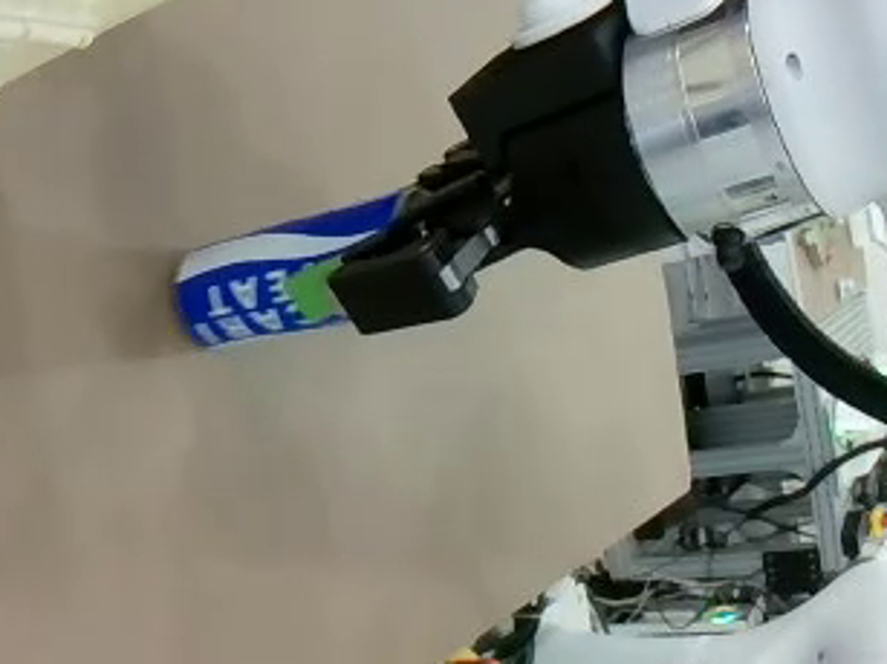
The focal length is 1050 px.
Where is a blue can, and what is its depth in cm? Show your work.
Pixel: (264, 284)
Edge pixels: (285, 223), (315, 329)
Apparent span = √((315 − 285)² + (329 − 223)²) = 110 px
Real span ≈ 5.1 cm
Depth = focal length × real span / apparent span = 1050 × 5.1 / 110 = 48.7 cm
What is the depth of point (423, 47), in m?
0.726
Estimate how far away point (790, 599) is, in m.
2.547
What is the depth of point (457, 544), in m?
0.687
